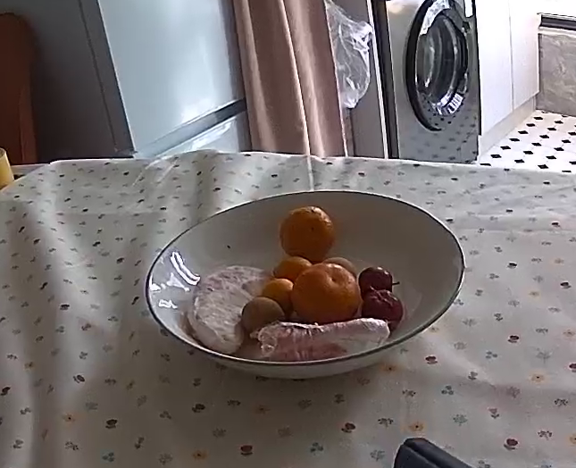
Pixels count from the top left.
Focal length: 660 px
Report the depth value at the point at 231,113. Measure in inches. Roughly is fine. 55 in
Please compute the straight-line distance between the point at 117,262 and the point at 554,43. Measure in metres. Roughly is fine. 2.59 m
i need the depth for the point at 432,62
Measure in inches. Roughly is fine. 77 in
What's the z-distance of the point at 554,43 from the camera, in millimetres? 2612 mm
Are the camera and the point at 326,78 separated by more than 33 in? yes
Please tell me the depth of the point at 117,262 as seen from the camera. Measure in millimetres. 529 mm
